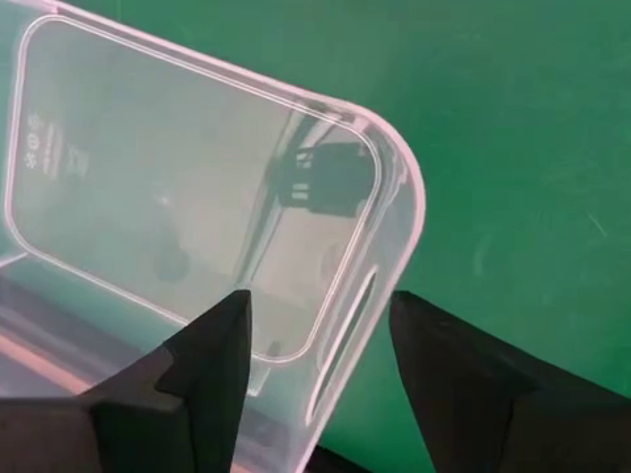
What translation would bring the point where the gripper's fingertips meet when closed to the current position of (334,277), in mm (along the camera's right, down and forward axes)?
(6, -2, 76)

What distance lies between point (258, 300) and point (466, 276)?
9.0 cm

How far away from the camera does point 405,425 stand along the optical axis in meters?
0.198

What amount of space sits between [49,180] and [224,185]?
94 millimetres

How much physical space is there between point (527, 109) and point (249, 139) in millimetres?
106

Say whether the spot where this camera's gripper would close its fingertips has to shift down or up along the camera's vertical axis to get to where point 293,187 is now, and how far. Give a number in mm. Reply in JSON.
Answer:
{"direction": "up", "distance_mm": 41}

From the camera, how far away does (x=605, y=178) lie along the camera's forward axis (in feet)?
0.523

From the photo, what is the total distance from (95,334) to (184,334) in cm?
17.1

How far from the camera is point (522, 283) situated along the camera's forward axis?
0.572 ft

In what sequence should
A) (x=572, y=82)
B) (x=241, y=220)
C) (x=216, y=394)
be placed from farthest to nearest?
1. (x=241, y=220)
2. (x=572, y=82)
3. (x=216, y=394)

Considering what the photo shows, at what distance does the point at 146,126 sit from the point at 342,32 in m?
0.093

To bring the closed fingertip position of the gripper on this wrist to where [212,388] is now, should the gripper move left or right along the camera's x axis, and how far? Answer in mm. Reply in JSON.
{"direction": "left", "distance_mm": 19}

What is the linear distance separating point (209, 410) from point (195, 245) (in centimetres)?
13.6

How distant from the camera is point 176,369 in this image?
6.4 centimetres

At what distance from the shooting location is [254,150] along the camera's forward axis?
0.178 meters

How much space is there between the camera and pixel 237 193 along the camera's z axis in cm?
18.4

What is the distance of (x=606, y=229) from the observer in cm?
16.4

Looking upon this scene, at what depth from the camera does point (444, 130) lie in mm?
164

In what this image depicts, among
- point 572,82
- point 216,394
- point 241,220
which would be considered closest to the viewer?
point 216,394

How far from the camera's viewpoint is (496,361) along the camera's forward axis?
0.070 m

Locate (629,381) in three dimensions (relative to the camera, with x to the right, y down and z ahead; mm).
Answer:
(125, 58, 177)

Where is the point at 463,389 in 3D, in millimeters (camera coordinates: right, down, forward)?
(25, 26, 74)

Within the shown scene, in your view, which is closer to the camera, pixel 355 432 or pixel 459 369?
pixel 459 369

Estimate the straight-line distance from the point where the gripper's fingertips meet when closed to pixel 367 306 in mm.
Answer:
80

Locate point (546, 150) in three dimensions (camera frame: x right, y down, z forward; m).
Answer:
(0.084, -0.031, 0.160)

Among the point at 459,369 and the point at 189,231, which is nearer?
the point at 459,369
